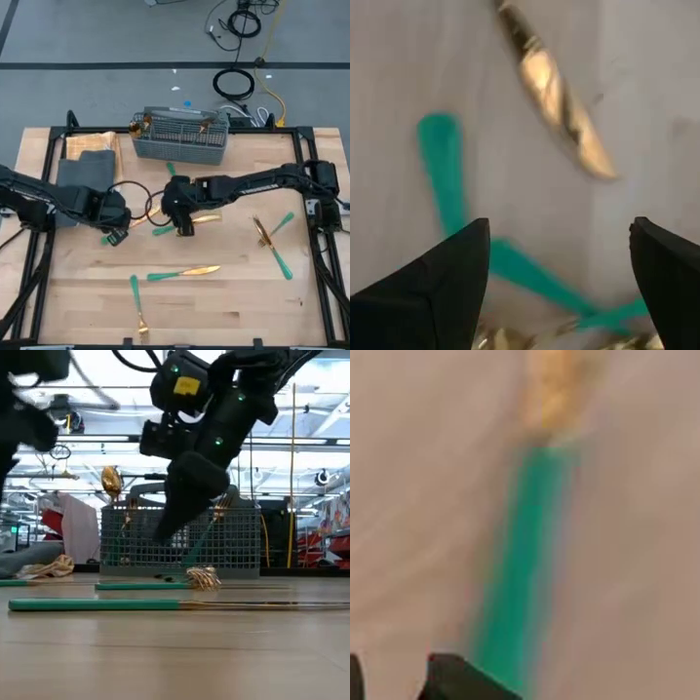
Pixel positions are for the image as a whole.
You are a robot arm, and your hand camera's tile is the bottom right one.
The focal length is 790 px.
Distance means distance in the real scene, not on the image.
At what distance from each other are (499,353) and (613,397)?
26mm

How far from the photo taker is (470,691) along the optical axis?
9.4 centimetres

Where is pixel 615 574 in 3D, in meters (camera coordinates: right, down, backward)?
(0.019, 0.011, -0.187)

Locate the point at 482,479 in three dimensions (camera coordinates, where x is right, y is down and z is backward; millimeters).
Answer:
(-10, -10, -179)

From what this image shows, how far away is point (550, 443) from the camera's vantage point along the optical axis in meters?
0.18

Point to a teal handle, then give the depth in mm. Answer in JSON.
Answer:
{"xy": [508, 615], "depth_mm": 184}

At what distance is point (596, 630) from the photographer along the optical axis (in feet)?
0.61

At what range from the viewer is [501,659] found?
18.5 centimetres

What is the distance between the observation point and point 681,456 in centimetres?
18.6

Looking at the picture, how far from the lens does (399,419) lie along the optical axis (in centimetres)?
17.5

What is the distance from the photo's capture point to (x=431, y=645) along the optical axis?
0.596 ft

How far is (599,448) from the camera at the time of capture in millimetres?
183

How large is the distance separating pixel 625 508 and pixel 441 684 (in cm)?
9.7

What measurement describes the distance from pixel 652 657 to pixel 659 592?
1.5cm
